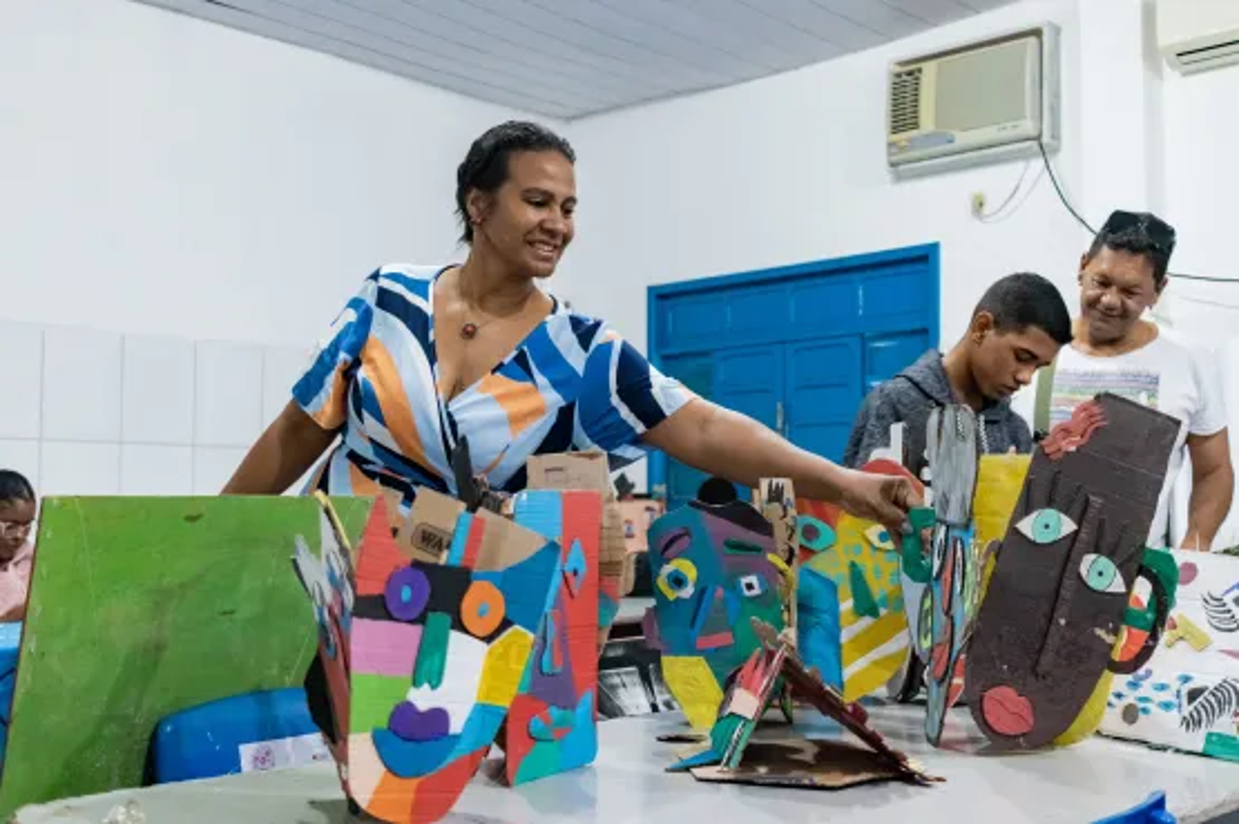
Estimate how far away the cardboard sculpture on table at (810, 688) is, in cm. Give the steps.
Edge pixels: (669, 770), (925, 771)
Actual size ≈ 21.7 cm
Apparent size = √((925 - 669)² + (771 - 770)²) = 256 px
Focal length ≈ 1340 px
Depth = focal length × actual size / apparent size = 1340 × 21.7 / 256 = 113.6 cm
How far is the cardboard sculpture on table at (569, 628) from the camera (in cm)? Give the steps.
Edge pixels: (553, 490), (549, 776)
Actual size ≈ 24.7 cm
Apparent size = √((553 - 549)² + (776 - 490)²) = 286 px
Depth = focal length × actual size / apparent size = 1340 × 24.7 / 286 = 115.7 cm
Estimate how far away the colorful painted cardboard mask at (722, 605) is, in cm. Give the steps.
Edge pixels: (708, 478), (708, 730)
Actual size ≈ 25.2 cm
Apparent size = 730 - 478 = 252 px
Depth = focal length × actual size / apparent size = 1340 × 25.2 / 252 = 134.0 cm
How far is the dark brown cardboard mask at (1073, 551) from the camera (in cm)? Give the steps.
Edge pixels: (1122, 397), (1006, 749)
Actual size ≈ 36.2 cm
Apparent size = √((1122 - 1006)² + (749 - 397)²) = 371 px
Depth = focal length × actual size / apparent size = 1340 × 36.2 / 371 = 130.7 cm
